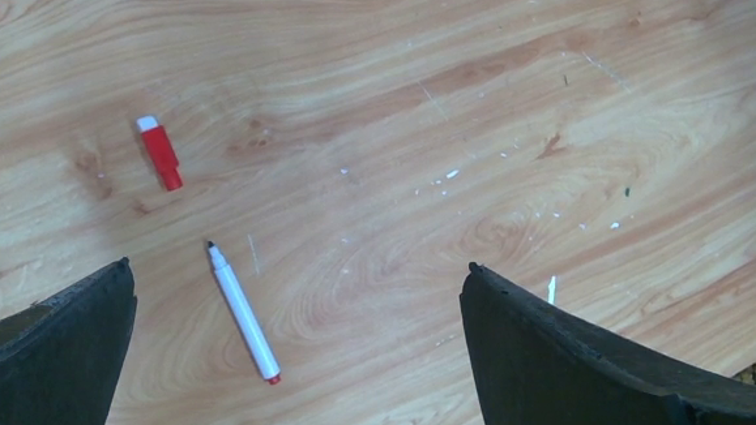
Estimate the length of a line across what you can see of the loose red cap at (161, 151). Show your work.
True size ≈ 4.0 cm
Endpoints: (145, 118), (178, 187)
Size in the image = √((178 − 145)² + (187 − 118)²) = 76 px
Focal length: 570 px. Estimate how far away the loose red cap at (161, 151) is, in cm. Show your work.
Depth = focal length × true size / size in the image = 570 × 4.0 / 76 = 30.0 cm
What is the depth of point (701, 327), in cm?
39.5
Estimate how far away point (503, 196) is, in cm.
35.7
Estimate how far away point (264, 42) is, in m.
0.322
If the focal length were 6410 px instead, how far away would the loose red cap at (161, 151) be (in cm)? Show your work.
Depth = focal length × true size / size in the image = 6410 × 4.0 / 76 = 337.4 cm
